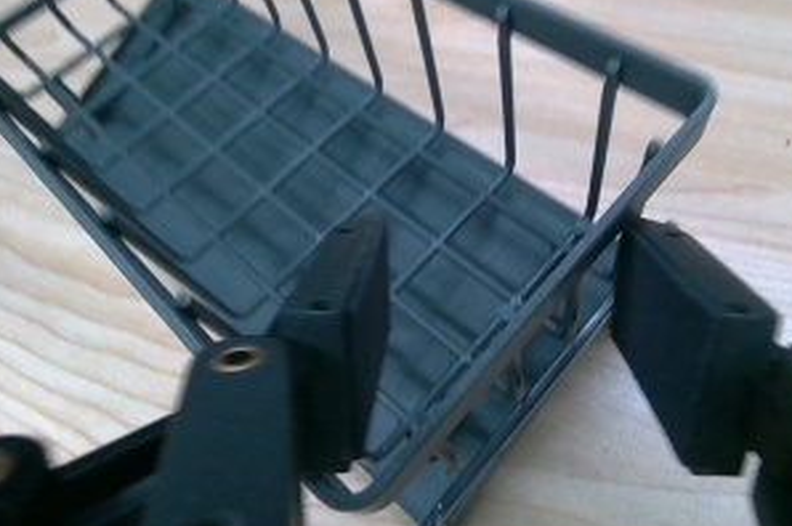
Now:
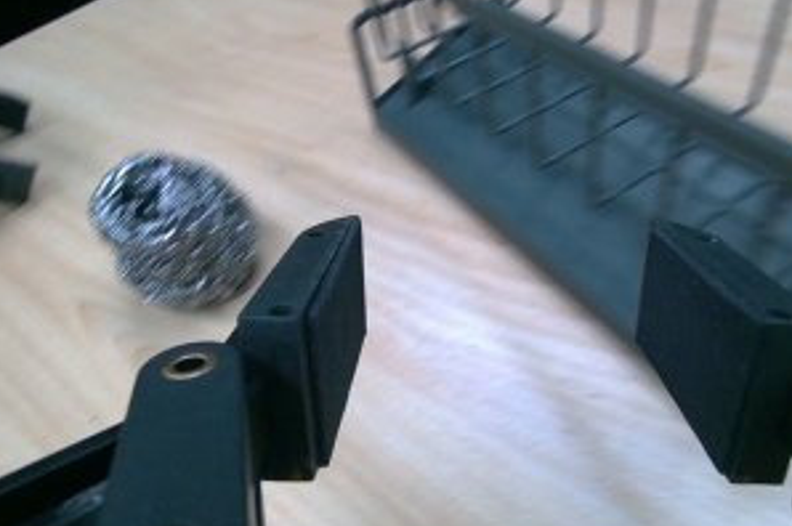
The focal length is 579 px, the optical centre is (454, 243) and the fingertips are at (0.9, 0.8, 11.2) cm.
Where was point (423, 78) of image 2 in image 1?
[96, 102]
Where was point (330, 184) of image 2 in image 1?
[16, 253]
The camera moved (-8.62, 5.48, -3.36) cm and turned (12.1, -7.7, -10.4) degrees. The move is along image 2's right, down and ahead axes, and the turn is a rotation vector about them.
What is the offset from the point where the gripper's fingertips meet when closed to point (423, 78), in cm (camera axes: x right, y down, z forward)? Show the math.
In image 1: (96, 102)
Lens distortion: small
Without the rotation = (96, 102) rotated by (-12.1, 7.7, 10.4) degrees = (223, 183)
Parallax in x = 223 - 423 = -200 px
Pixels from centre = 223 - 454 = -231 px
Depth = (focal length * move right - pixels from centre * move ahead) / parallax = (579 * (-8.62) - (-231) * (-3.36)) / (-200) = (-4990.98 - 776.16) / (-200) = -5767.14 / (-200) = 28.8 cm
Right of the camera = (x - centre x) * depth / focal length = (423 - 454) * 28.8 / 579 = -1.5 cm
Down from the camera = (y - centre y) * depth / focal length = (78 - 243) * 28.8 / 579 = -8.2 cm
Offset = (right, down, depth) - fingertips = (-1.5, -8.2, 28.8) - (0.9, 0.8, 11.2) = (-2.4, -9.0, 17.6) cm
Between the fingers? no
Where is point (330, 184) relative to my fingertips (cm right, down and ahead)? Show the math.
In image 1: (16, 253)
Lens distortion: small
Without the rotation = (16, 253) rotated by (-12.1, 7.7, 10.4) degrees = (118, 303)
Parallax in x = 118 - 330 = -212 px
Pixels from centre = 118 - 454 = -336 px
Depth = (focal length * move right - pixels from centre * move ahead) / parallax = (579 * (-8.62) - (-336) * (-3.36)) / (-212) = (-4990.98 - 1128.96) / (-212) = -6119.94 / (-212) = 28.9 cm
Right of the camera = (x - centre x) * depth / focal length = (330 - 454) * 28.9 / 579 = -6.2 cm
Down from the camera = (y - centre y) * depth / focal length = (184 - 243) * 28.9 / 579 = -2.9 cm
Offset = (right, down, depth) - fingertips = (-6.2, -2.9, 28.9) - (0.9, 0.8, 11.2) = (-7.1, -3.7, 17.7) cm
Between the fingers? no
